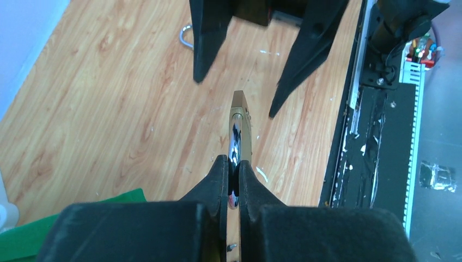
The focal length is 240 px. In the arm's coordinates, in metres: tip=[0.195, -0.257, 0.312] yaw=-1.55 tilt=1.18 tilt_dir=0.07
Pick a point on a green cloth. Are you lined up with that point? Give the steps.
Green cloth: at (21, 240)
Spot straight below the gripper: (255, 192)
Offset right in the image ~ -0.164 m
Offset up in the image ~ -0.055 m
Image right, in the arm's axes = (cos(yaw), sin(yaw)) = (cos(-1.55), sin(-1.55)) = (0.021, -1.000)
Image up, in the arm's axes = (-sin(yaw), cos(yaw)) = (1.000, 0.021)
Move = offset right * image right + offset up * image up = -0.164 * (0.021, -1.000) + (-0.055) * (1.000, 0.021) = (-0.058, 0.163) m
Goal = tip + move = (0.195, -0.257) + (-0.058, 0.163) = (0.137, -0.094) m
Length of the move = sqrt((-0.058)**2 + 0.163**2) = 0.173 m
Lined up (within 0.02 m)? 0.173 >= 0.02, so no
